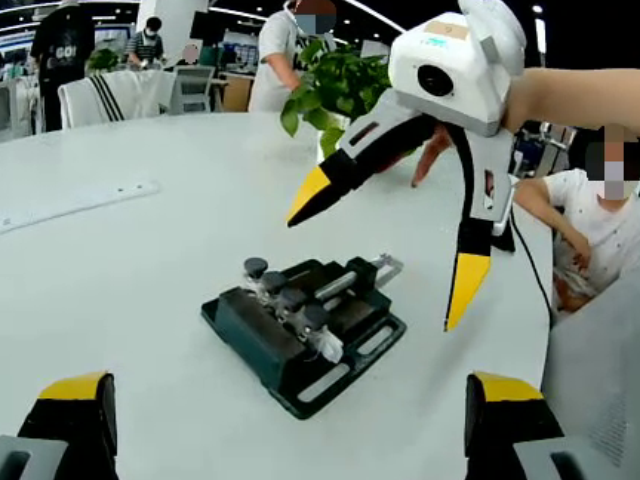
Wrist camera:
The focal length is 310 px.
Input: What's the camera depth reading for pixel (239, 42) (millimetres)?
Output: 4024 mm
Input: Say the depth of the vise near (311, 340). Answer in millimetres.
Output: 204 mm
